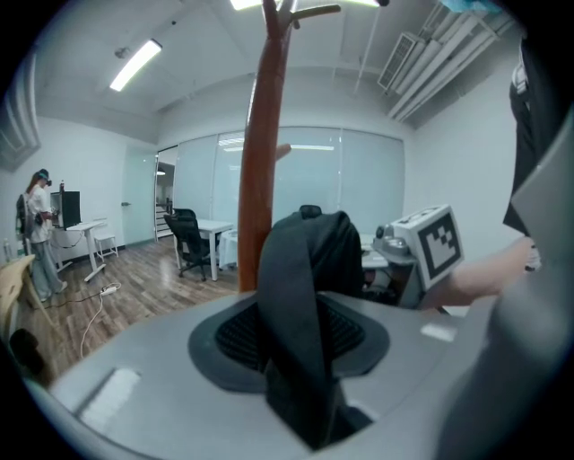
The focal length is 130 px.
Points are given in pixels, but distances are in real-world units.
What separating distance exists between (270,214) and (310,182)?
206.7 centimetres

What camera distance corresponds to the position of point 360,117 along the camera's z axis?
68.52 inches

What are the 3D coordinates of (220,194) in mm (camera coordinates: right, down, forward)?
(-1235, -592, 2296)

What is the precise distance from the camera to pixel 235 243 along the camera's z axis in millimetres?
1391

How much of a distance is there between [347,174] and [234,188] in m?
1.899

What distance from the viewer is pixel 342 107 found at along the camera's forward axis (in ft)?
5.776

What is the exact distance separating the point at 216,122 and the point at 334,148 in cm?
228.4

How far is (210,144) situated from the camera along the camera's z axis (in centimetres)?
219.7

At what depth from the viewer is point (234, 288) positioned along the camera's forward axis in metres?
1.701

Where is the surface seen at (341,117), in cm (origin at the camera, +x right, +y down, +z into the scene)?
(89.0, -182.0, 179.8)

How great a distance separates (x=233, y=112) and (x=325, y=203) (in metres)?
2.411

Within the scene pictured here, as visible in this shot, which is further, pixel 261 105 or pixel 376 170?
pixel 376 170

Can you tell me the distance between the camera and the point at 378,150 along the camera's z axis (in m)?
1.808

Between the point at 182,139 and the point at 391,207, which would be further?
the point at 182,139

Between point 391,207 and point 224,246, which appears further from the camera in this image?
point 391,207

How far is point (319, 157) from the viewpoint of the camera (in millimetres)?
1976

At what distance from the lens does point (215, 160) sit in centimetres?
222.3
